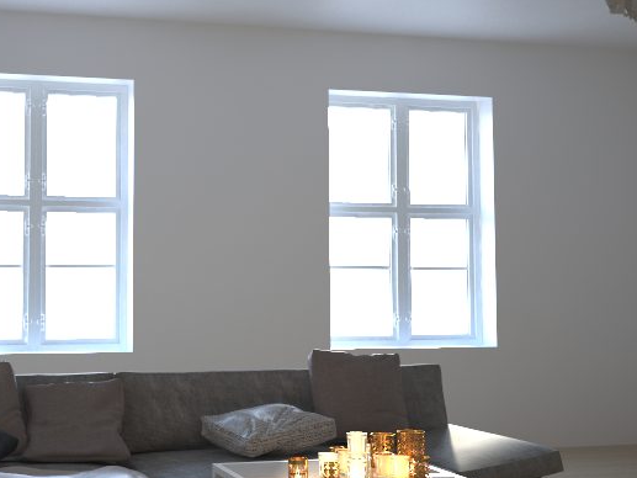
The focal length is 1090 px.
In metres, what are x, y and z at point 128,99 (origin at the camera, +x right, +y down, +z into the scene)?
(-1.22, -0.90, 6.96)

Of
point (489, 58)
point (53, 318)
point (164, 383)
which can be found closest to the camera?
point (164, 383)

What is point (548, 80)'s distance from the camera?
309 inches

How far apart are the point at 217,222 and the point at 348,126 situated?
1.25 m

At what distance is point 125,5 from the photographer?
647 cm

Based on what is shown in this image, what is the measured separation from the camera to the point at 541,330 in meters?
7.72

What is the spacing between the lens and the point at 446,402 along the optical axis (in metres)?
7.45

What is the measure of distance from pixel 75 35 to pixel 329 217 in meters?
2.02

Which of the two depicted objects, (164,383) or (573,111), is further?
(573,111)

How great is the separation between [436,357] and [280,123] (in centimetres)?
188

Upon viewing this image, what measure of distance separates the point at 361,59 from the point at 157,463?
3.95 meters

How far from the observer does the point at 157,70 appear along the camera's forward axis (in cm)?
686

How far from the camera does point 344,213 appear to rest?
750 cm

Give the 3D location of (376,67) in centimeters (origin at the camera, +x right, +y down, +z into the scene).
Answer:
(38, -115, 739)

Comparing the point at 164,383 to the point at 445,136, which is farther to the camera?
the point at 445,136

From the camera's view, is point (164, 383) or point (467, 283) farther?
point (467, 283)

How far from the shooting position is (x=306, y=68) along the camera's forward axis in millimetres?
7213

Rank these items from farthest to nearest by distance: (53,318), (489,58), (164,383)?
(489,58) > (53,318) > (164,383)

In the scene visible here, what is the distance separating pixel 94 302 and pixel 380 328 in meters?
1.98

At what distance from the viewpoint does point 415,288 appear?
25.2 ft

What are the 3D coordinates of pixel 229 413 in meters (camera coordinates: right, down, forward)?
(-0.35, 0.69, 4.33)

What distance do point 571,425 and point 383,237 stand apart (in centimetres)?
183

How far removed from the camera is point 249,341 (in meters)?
6.99
